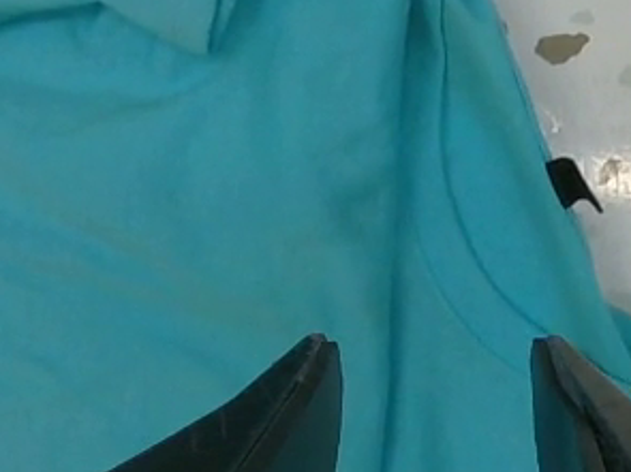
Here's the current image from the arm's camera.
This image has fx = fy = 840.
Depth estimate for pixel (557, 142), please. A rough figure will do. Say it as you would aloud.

twenty-nine centimetres

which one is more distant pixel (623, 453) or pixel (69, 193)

pixel (69, 193)

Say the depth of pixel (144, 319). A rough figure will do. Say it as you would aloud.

thirty-two centimetres

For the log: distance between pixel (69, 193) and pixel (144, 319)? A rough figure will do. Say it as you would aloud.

five centimetres

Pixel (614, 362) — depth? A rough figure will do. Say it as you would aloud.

twenty-nine centimetres

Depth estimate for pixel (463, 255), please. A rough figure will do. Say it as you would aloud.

thirty centimetres

